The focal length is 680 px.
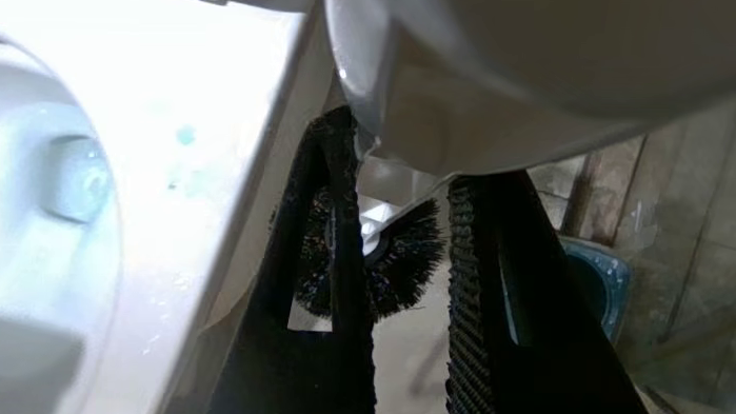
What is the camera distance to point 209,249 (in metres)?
0.39

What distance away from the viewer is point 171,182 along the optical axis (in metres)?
0.39

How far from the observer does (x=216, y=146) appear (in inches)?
15.34

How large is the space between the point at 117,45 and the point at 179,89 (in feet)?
0.15

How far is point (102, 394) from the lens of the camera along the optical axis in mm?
404

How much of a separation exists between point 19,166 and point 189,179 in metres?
0.27

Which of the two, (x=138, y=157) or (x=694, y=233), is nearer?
(x=138, y=157)

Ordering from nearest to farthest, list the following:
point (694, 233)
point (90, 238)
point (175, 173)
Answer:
1. point (175, 173)
2. point (90, 238)
3. point (694, 233)

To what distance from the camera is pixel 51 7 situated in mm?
392

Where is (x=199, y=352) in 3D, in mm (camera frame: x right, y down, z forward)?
(-104, 89, 420)

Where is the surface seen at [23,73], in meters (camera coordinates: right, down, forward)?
(-0.252, -0.098, 0.478)

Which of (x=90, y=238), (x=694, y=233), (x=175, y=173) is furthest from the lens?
(x=694, y=233)

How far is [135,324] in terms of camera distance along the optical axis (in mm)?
400

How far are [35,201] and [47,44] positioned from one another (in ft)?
0.80

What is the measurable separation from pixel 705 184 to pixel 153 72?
1.963ft

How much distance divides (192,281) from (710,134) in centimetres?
58.9

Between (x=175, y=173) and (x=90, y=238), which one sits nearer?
(x=175, y=173)

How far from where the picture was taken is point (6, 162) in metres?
0.57

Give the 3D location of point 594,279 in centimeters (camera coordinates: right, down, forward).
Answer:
(19.4, 6.1, 60.1)

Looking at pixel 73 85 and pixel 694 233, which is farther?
pixel 694 233

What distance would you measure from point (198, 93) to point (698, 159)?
0.57 metres

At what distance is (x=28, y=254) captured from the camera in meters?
0.58

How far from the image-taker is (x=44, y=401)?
527 millimetres
